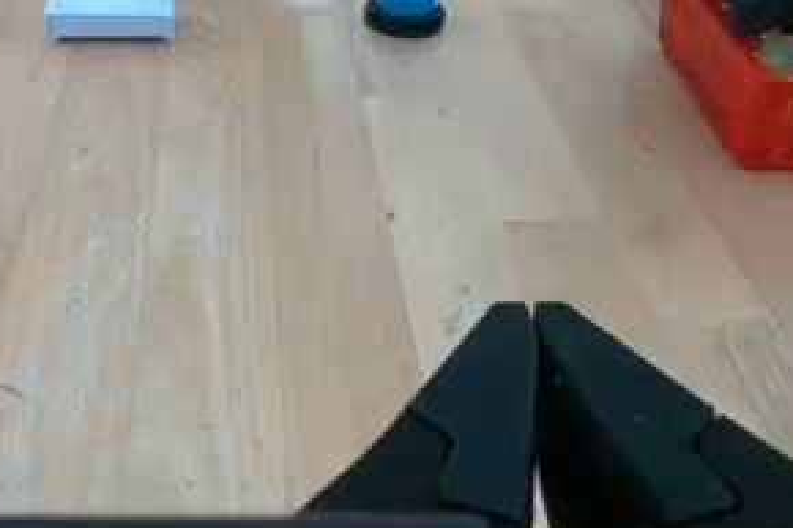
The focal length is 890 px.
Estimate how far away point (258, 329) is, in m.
0.31
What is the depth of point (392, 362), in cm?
30.4
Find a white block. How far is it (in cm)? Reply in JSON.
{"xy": [94, 12], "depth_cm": 44.3}
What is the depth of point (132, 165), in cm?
37.4
